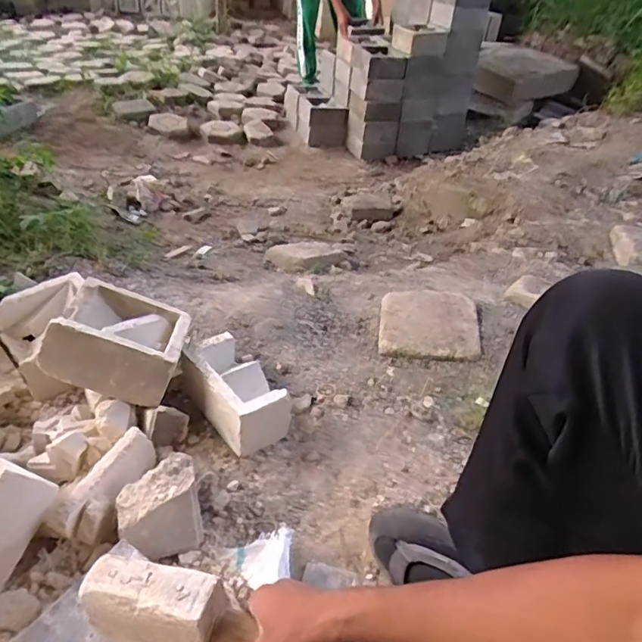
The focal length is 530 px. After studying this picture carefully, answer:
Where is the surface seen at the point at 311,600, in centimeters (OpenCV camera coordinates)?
(-0.8, 25.0, 47.3)

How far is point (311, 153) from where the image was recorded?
2.635 m

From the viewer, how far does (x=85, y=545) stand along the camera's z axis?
0.715 meters

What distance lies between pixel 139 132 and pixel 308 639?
253.9cm

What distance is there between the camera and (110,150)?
2.360m

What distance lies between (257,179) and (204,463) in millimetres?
1744

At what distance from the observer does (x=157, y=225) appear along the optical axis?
1.987 metres

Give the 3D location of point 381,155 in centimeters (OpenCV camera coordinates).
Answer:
(30.2, -82.0, 262.4)

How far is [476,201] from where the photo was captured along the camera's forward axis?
1.808m

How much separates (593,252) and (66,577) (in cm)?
148.9

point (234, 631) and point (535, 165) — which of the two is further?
point (535, 165)

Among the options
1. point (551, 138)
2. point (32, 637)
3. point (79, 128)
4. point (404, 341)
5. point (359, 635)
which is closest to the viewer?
point (359, 635)

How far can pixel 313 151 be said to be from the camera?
8.662 feet

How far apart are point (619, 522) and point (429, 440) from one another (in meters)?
0.530

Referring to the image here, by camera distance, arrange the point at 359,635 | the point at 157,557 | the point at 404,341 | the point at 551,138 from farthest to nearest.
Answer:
the point at 551,138 → the point at 404,341 → the point at 157,557 → the point at 359,635

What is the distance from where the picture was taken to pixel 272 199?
7.257 ft

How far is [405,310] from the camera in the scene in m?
1.127

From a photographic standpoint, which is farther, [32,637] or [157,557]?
[157,557]

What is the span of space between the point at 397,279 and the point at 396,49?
161.0 cm

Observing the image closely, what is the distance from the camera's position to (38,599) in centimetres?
65.5

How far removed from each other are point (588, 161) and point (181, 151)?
1.766 m

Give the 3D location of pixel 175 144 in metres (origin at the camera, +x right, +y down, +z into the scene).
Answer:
(-0.706, -0.857, 2.565)

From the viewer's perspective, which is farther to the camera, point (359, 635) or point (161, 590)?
point (161, 590)
